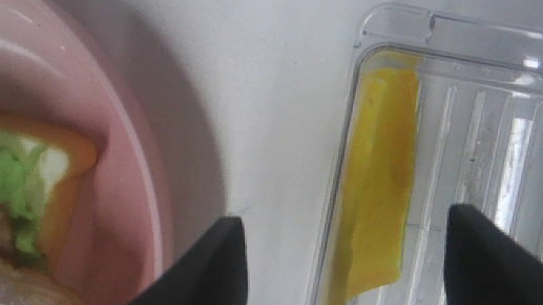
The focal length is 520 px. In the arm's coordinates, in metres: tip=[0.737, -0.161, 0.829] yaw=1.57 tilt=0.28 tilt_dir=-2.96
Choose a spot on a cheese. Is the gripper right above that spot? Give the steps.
Cheese: pixel (377, 184)
Going straight down, the gripper lands at: (339, 223)
Error right in the picture ≈ 0.012 m
Error up in the picture ≈ 0.002 m
Picture right, in the arm's axes = (cos(yaw), sin(yaw)) = (cos(1.57), sin(1.57)) = (0.001, 1.000)
Picture up, in the arm's axes = (-sin(yaw), cos(yaw)) = (-1.000, 0.001)
Move = error right × picture right + error up × picture up = 0.012 × (0.001, 1.000) + 0.002 × (-1.000, 0.001) = (-0.002, 0.012) m
Goal = tip + move = (0.737, -0.161) + (-0.002, 0.012) = (0.735, -0.149) m
Distance to move = √((-0.002)² + 0.012²) = 0.012 m
Lined up (within 0.02 m)? 0.012 < 0.02, so yes
